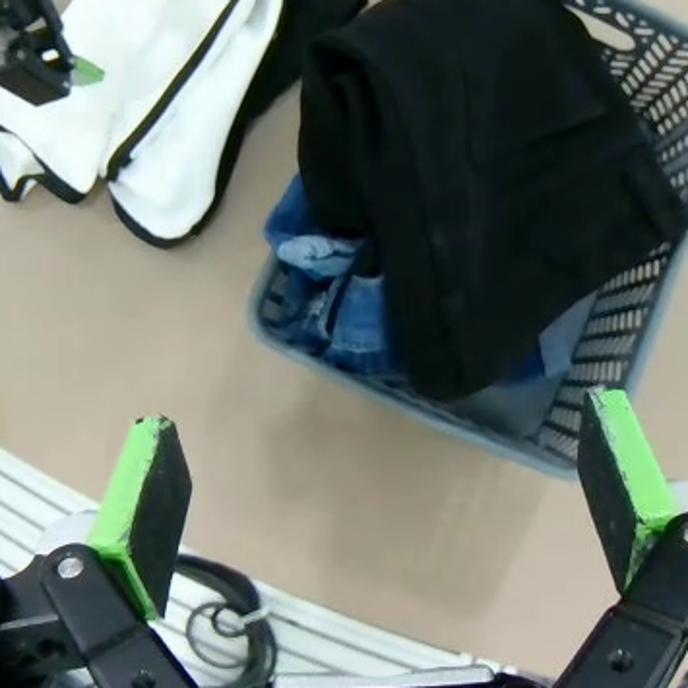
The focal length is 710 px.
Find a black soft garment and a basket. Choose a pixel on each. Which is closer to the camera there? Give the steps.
Black soft garment: pixel (473, 138), depth ≈ 36.7 cm
Basket: pixel (675, 78), depth ≈ 48.9 cm
Depths: 36.7 < 48.9
Closer to the camera: black soft garment
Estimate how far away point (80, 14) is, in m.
0.476
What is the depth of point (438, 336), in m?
0.352
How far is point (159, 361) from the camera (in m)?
0.497
